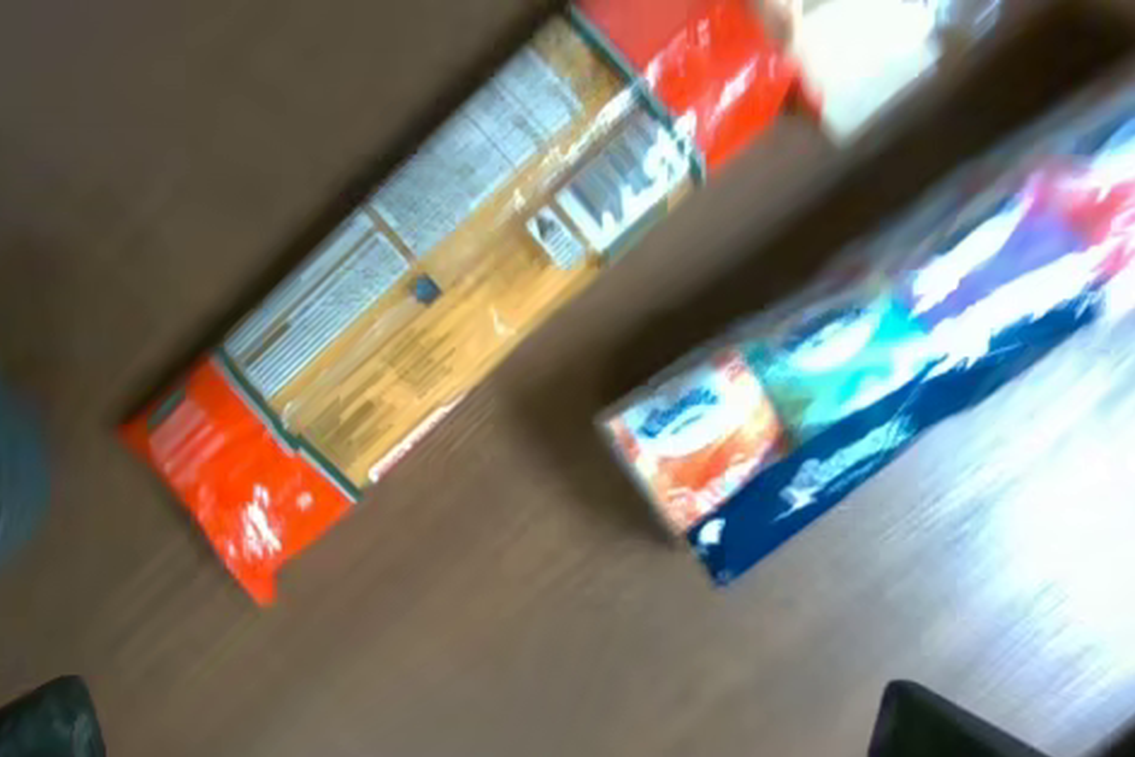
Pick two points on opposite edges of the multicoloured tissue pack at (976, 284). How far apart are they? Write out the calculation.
True size ≈ 6.7 cm
Endpoints: (922, 201), (1029, 365)
Apparent size = √((1029 - 922)² + (365 - 201)²) = 196 px
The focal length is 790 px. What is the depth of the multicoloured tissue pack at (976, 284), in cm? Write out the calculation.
Depth = focal length · true size / apparent size = 790 · 6.7 / 196 = 27.0 cm
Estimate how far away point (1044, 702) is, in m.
0.326
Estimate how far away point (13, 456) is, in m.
0.308
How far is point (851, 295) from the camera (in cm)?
25.8
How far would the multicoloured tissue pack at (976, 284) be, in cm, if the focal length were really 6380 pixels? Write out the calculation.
Depth = focal length · true size / apparent size = 6380 · 6.7 / 196 = 218.1 cm
